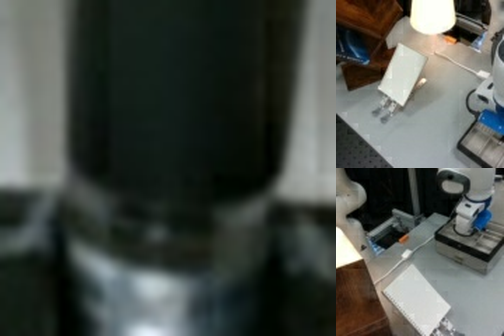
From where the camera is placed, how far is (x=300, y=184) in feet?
0.405

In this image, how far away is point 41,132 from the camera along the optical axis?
121 mm

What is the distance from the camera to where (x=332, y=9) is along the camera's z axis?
114 mm

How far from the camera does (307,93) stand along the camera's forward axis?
0.118 metres

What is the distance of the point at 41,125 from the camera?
12.1 cm
